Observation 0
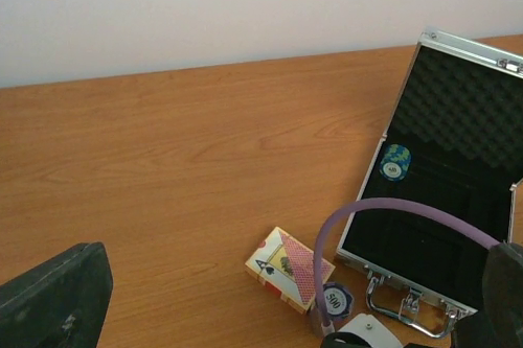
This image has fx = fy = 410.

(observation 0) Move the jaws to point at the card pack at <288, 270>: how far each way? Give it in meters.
0.010 metres left / 0.297 metres down
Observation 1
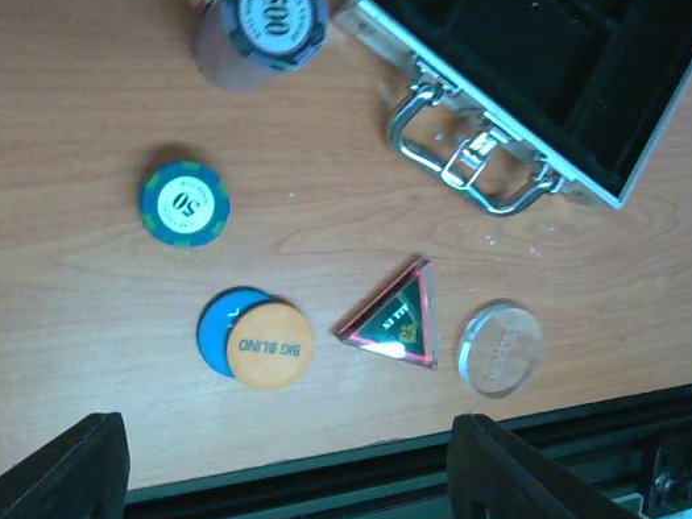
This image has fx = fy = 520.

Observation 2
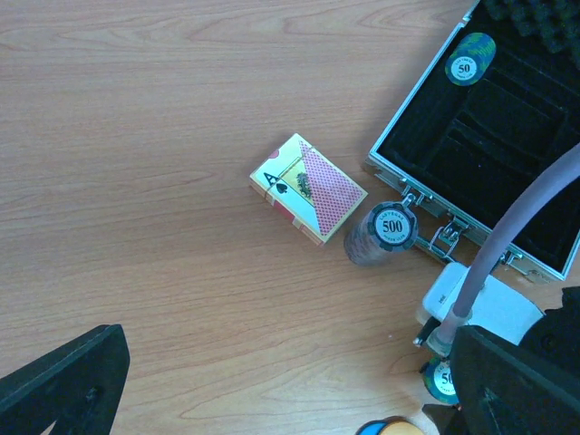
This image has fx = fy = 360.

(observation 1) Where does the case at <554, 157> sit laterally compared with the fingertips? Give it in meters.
0.146 metres right
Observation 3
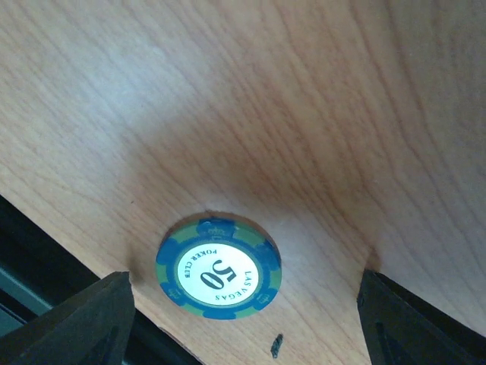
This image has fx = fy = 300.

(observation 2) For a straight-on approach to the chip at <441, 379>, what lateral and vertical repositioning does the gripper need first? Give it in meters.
0.123 metres right / 0.163 metres down
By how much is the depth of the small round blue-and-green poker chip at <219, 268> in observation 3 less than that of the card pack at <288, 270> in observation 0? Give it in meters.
0.398 metres
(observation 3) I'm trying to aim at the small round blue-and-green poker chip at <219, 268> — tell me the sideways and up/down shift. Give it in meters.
0.009 metres left / 0.008 metres up
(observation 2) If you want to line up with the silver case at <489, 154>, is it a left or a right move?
Right
